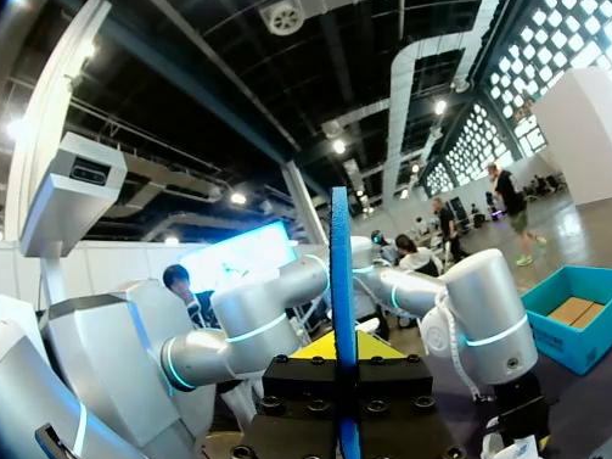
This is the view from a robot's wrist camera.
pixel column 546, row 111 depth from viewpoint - 3.25 meters
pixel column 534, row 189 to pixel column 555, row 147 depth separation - 1.54 meters
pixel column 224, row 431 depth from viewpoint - 2.18 meters
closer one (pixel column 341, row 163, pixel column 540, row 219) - pixel column 540, row 219
